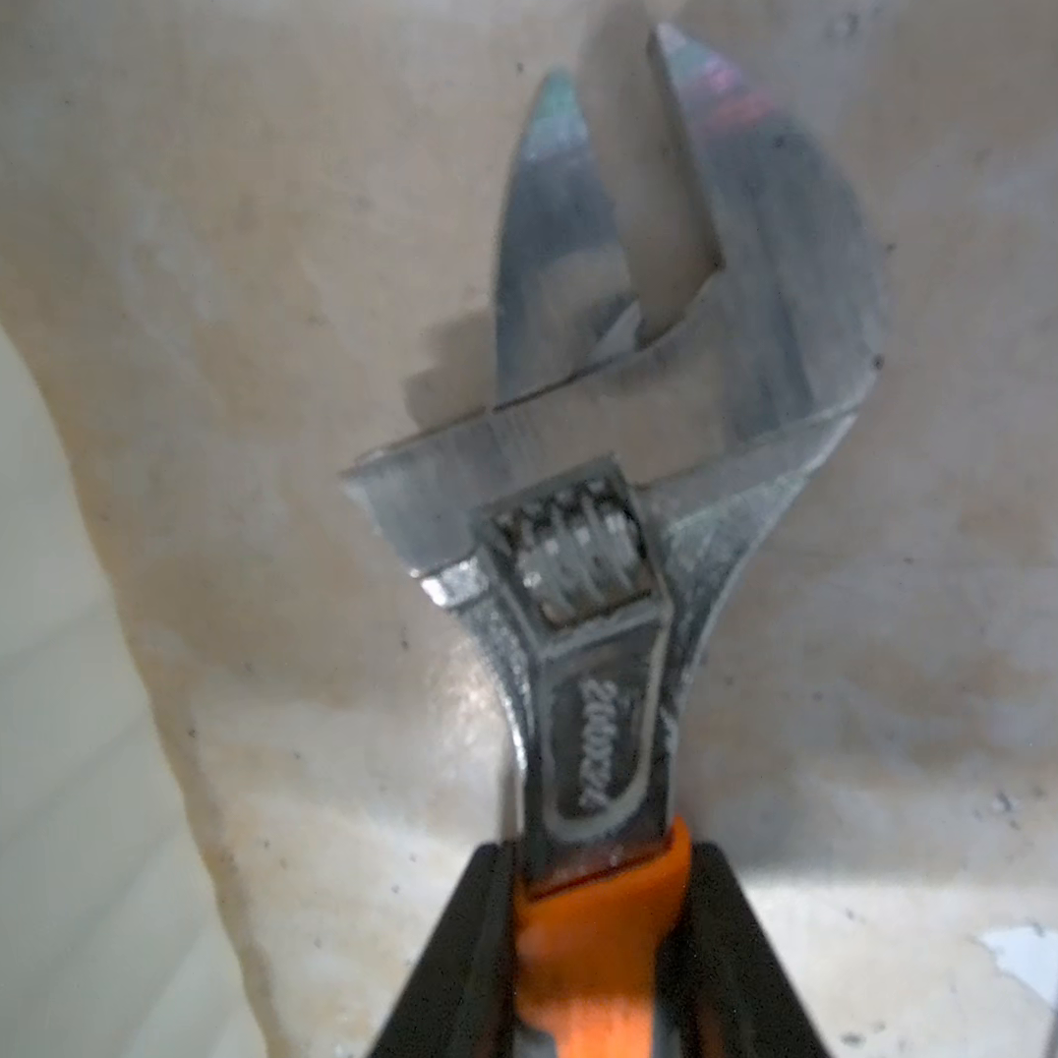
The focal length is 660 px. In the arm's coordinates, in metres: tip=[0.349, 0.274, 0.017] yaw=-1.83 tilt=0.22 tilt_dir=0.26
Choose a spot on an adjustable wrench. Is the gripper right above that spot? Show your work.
Adjustable wrench: pixel (582, 511)
Spot straight below the gripper: (565, 888)
Error right in the image ≈ 0.003 m
Error up in the image ≈ 0.056 m
Image right, in the arm's axes = (cos(yaw), sin(yaw)) = (cos(-1.83), sin(-1.83)) = (-0.256, -0.967)
Image up, in the arm's axes = (-sin(yaw), cos(yaw)) = (0.967, -0.256)
Move = error right × image right + error up × image up = 0.003 × (-0.256, -0.967) + 0.056 × (0.967, -0.256) = (0.053, -0.017) m
New position = tip + move = (0.349, 0.274) + (0.053, -0.017) = (0.402, 0.257) m
Distance to move = √(0.053² + (-0.017)²) = 0.056 m
Lined up (within 0.02 m)? 0.056 ≥ 0.02, so no
